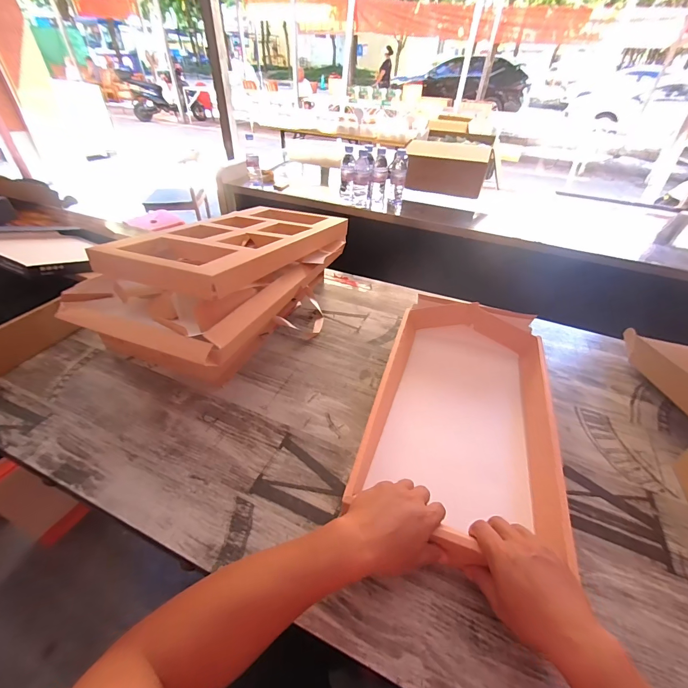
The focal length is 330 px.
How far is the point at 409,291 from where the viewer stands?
3.138 ft

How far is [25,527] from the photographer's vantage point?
1.007 m

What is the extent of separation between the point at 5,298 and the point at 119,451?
0.449m

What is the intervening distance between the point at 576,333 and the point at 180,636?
951 millimetres

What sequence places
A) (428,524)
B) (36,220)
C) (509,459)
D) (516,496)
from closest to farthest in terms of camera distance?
(428,524)
(516,496)
(509,459)
(36,220)

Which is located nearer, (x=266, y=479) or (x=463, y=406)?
(x=266, y=479)

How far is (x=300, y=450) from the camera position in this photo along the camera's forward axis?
0.547 metres

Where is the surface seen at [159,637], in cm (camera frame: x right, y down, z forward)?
(-15.1, 24.0, 27.0)

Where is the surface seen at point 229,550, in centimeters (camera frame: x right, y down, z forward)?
(-14.9, 27.0, 43.2)

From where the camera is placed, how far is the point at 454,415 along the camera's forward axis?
64.7 centimetres

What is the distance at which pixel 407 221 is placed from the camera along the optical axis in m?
1.271

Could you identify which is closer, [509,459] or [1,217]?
[509,459]

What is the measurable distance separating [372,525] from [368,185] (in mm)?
1200

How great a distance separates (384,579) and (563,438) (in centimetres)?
39.6

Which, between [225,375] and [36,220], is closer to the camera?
[225,375]

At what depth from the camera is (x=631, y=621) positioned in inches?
15.41

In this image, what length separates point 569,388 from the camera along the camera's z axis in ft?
2.229

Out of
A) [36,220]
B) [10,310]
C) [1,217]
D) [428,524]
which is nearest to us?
[428,524]

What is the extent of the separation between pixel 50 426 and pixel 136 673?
1.586 ft

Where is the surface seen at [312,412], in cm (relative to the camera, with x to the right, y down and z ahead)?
(-5.8, 12.6, 60.6)

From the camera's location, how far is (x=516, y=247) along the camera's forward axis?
1113 millimetres

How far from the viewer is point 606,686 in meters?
0.271

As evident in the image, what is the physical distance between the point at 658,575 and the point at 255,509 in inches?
21.25
